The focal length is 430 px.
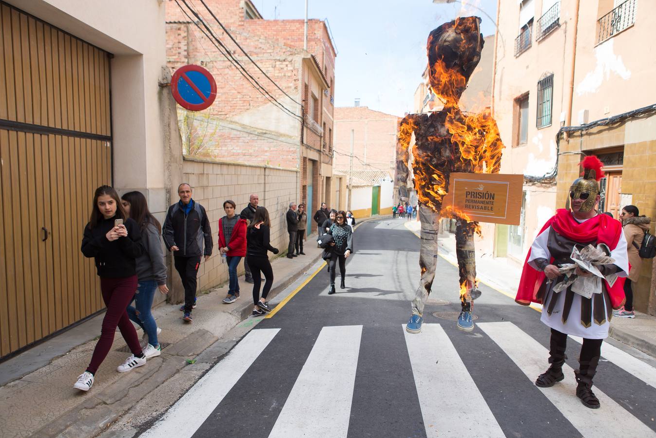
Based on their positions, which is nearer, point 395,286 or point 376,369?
point 376,369

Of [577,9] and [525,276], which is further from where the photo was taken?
[577,9]

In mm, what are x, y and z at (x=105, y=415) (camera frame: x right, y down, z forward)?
(-1819, 1599, 3481)

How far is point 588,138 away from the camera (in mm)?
9556

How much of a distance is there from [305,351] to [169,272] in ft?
9.80

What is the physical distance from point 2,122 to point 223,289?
4.84 metres

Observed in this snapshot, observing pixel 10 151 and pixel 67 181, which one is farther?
pixel 67 181

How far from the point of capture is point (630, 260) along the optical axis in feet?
22.7

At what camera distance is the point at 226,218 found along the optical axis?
7.45m

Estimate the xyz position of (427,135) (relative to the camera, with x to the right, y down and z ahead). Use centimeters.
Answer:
(113, -96, 488)

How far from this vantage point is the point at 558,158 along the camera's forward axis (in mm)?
10908

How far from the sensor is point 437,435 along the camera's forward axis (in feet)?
10.5

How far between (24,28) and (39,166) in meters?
1.49

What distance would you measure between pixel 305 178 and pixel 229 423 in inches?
667

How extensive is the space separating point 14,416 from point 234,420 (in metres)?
1.67

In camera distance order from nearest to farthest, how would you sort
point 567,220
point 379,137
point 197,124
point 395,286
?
point 567,220, point 395,286, point 197,124, point 379,137

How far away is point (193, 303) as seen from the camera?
19.6 ft

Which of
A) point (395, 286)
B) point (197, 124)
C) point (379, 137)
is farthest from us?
point (379, 137)

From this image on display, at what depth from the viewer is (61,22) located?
5.01m

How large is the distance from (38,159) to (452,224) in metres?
25.9

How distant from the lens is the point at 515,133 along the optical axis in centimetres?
1439

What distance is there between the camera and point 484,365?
460cm

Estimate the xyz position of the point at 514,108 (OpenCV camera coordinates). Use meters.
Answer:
(6.22, -3.70, 14.22)
